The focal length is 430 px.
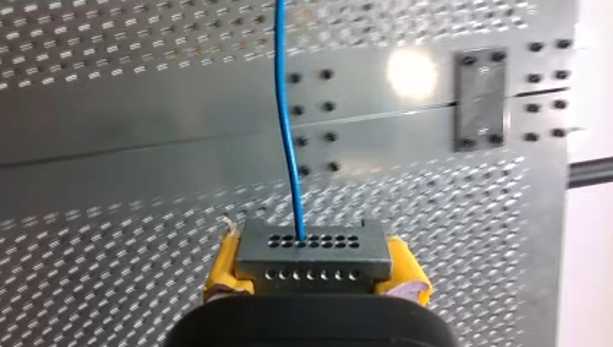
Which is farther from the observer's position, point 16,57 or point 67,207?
point 67,207

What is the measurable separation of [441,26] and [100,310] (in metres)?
0.443

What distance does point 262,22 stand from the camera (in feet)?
1.307

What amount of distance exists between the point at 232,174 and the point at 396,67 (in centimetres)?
19.2

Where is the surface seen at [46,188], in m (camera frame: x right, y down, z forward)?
(-0.246, 0.003, 0.411)

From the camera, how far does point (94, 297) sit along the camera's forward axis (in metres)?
0.443

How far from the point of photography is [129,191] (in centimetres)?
42.1

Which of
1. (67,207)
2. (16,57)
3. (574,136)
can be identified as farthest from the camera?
(574,136)

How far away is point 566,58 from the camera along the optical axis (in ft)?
1.446

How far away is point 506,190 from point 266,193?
0.258m

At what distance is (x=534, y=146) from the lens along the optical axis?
0.462 m

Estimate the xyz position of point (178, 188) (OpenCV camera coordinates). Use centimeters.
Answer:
(-12.7, 0.3, 42.6)

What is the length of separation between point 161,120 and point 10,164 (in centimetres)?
14.3

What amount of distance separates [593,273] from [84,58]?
0.606 metres

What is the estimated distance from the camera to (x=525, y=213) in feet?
1.576

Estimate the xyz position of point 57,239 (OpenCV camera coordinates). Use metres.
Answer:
(-0.245, 0.052, 0.426)

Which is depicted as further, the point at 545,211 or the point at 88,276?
the point at 545,211

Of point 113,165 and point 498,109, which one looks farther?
point 498,109

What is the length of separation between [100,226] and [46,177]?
0.066 metres

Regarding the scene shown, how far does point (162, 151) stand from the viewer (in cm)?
41.6

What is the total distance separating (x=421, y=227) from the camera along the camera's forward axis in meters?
0.470

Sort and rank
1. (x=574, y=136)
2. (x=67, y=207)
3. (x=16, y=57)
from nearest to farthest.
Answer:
(x=16, y=57), (x=67, y=207), (x=574, y=136)

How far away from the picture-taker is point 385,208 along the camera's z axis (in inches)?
18.06
